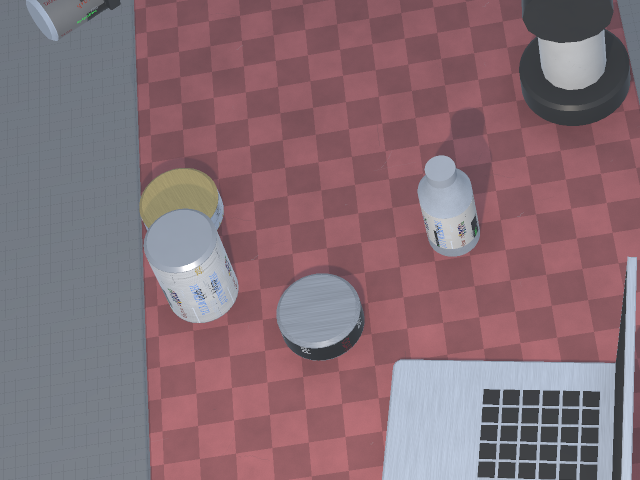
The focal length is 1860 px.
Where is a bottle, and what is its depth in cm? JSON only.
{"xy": [448, 208], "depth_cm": 181.4}
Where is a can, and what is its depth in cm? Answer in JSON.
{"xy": [191, 265], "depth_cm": 180.6}
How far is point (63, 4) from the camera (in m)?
1.814
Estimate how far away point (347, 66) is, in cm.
203.8
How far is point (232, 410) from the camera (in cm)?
183.9
